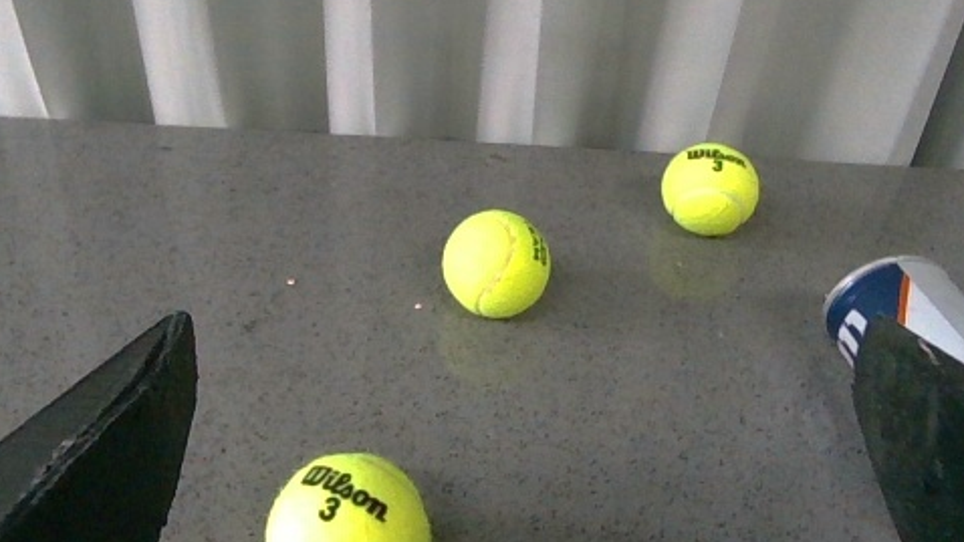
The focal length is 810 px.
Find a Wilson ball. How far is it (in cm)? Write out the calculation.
Position in the image: (347, 540)
Opposite edges: (265, 540), (432, 540)
Size in the image = 432 - 265 = 167 px
Physical size ≈ 6.9 cm
Distance from the camera = focal length * physical size / size in the image = 810 * 6.9 / 167 = 33.5 cm
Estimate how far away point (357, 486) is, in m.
0.325
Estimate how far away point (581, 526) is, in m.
0.386
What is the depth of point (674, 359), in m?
0.491
